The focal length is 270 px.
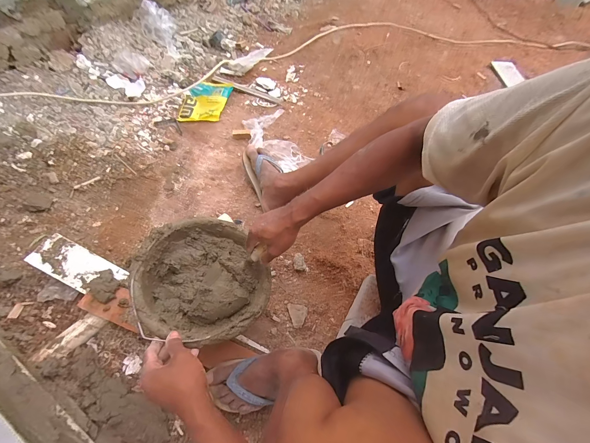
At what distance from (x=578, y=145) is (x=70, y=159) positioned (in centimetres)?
110.4

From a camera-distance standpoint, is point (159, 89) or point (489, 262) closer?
point (489, 262)

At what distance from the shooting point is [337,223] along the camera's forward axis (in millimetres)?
788

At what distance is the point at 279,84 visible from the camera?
1063mm

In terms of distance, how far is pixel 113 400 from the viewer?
0.527 m

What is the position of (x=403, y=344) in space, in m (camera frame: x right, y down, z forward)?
(0.126, 0.143, 0.311)

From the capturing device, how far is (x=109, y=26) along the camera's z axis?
1108mm

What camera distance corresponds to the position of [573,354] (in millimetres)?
153

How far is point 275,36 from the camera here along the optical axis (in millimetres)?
1264

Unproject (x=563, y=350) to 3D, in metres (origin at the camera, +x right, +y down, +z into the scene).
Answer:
(0.158, 0.076, 0.159)

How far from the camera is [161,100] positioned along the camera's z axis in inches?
39.76

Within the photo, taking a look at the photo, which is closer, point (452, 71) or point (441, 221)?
point (441, 221)

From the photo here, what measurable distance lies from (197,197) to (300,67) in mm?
735

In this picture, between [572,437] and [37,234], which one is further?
[37,234]

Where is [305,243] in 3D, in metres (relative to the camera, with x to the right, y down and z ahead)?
(0.029, 0.063, 0.759)

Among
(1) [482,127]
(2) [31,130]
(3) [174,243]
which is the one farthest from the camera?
(2) [31,130]

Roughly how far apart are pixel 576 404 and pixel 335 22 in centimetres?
149.8

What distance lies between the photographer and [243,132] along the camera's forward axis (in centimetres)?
90.0

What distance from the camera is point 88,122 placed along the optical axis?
0.923 metres

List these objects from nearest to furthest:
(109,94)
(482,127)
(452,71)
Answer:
(482,127)
(109,94)
(452,71)

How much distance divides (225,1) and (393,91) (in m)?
1.024

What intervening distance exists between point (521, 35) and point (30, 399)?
2.180 m

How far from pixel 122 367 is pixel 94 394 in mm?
60
